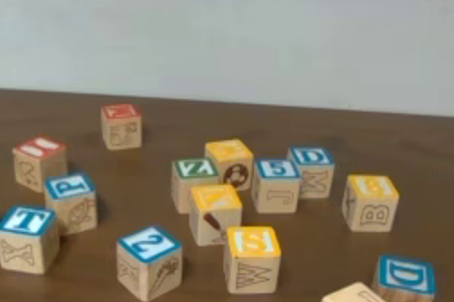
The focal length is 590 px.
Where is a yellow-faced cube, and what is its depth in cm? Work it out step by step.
Location: (372, 191)
Edge pixels: (343, 203), (397, 203)
Size in the image = 397 - 343 = 54 px
Physical size ≈ 3.7 cm
Distance = focal length · physical size / size in the image = 590 · 3.7 / 54 = 40.4 cm
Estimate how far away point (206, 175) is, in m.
0.422
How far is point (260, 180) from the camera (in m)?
0.427
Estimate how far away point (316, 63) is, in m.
0.589
